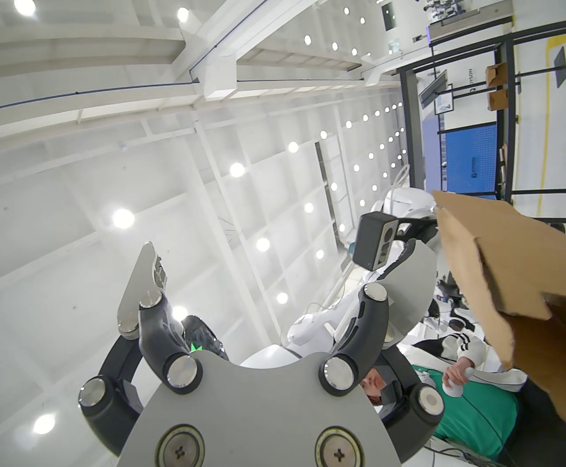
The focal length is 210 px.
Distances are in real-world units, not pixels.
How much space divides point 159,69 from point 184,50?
0.467 metres

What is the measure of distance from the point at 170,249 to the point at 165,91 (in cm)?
211.4

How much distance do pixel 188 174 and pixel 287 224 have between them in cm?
209.3

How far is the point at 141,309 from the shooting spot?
0.080 metres

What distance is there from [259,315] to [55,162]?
3624 mm

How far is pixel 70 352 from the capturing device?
8.149 ft

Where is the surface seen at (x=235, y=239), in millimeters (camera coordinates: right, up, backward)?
(-631, -247, -3687)

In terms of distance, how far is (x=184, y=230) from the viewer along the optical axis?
320.2cm

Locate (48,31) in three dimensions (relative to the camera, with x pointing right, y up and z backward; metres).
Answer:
(-2.252, 1.984, -1.900)

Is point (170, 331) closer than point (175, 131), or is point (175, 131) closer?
point (170, 331)

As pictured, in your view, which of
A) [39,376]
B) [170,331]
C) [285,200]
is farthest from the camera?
[285,200]

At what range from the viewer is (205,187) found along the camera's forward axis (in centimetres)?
342.1

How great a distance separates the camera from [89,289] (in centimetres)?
258.8

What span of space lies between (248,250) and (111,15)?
3632 millimetres

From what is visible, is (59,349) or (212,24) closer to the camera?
(59,349)

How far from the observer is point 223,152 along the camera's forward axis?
360.0 centimetres

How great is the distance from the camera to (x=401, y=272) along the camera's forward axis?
88 millimetres

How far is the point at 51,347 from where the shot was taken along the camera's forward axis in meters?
2.372

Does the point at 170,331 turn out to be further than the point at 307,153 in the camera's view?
No

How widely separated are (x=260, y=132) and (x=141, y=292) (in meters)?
4.289

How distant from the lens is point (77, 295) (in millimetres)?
2524

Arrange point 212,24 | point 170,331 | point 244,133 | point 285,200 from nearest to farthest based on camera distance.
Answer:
1. point 170,331
2. point 212,24
3. point 244,133
4. point 285,200

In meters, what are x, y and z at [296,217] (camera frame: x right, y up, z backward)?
(0.513, 0.161, -4.549)
